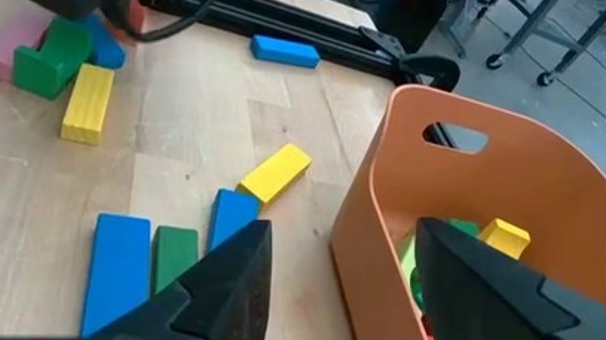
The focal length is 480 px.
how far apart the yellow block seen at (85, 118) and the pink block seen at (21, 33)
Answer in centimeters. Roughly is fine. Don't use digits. nine centimetres
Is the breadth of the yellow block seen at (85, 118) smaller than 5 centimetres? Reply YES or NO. YES
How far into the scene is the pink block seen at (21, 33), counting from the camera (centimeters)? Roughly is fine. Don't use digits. thirty-five centimetres
